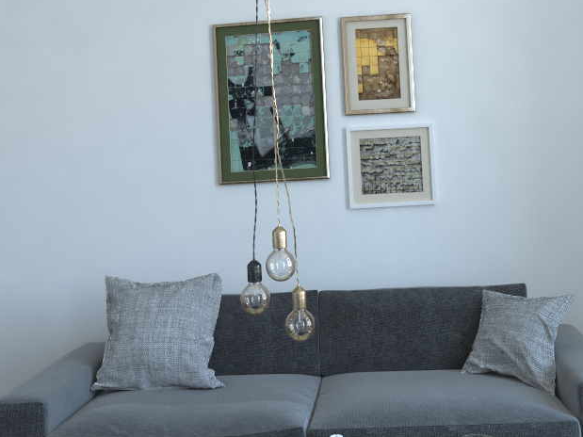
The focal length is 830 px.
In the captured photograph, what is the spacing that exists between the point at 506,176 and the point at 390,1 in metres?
1.05

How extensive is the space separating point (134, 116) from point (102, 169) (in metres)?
0.31

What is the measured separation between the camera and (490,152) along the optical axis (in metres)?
4.07

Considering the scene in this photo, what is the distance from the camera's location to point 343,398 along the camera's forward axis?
3.31 m

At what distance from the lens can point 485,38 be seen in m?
4.04

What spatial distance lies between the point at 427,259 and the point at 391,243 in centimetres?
19

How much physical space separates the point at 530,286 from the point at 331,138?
1225 mm

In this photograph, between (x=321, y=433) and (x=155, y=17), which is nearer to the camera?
(x=321, y=433)

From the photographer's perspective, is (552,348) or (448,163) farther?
(448,163)

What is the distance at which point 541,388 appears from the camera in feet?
11.0

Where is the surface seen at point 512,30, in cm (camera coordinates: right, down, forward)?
(110, -93, 402)

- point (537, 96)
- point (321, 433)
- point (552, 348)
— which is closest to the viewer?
point (321, 433)

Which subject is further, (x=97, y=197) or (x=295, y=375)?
(x=97, y=197)

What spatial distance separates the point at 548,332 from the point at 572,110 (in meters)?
1.23

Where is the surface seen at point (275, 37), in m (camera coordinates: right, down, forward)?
(-0.08, -0.92, 4.14)

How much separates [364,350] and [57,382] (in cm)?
129

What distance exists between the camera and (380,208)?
4.14 meters

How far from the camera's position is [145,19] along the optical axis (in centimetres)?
420

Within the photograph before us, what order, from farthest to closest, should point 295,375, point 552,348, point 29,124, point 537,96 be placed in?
point 29,124
point 537,96
point 295,375
point 552,348

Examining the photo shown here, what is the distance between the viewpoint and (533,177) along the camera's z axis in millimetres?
4060

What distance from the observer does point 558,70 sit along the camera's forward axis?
4.01 metres

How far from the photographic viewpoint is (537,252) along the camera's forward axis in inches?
161

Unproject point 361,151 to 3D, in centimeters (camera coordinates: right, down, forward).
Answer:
(35, -34, 413)
